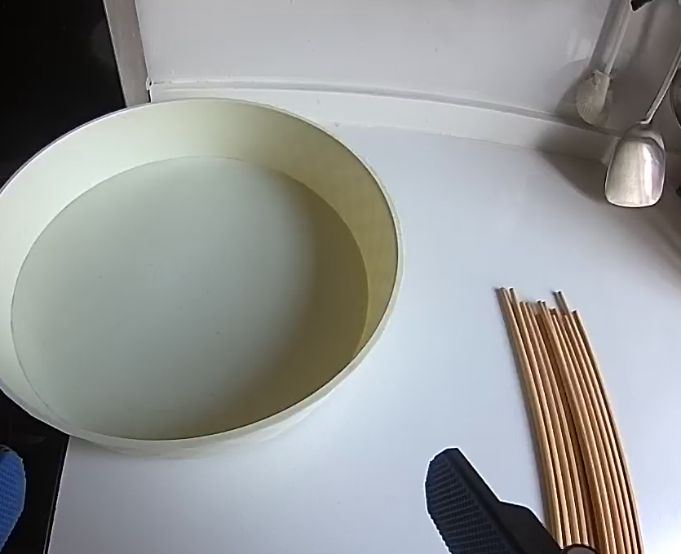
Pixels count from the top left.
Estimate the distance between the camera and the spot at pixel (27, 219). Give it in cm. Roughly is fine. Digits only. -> 32
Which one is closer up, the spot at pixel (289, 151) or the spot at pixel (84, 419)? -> spot at pixel (84, 419)
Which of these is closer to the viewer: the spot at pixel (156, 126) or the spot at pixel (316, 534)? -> spot at pixel (316, 534)
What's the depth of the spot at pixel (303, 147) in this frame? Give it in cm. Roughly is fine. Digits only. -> 38
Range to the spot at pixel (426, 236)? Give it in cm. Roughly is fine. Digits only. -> 43
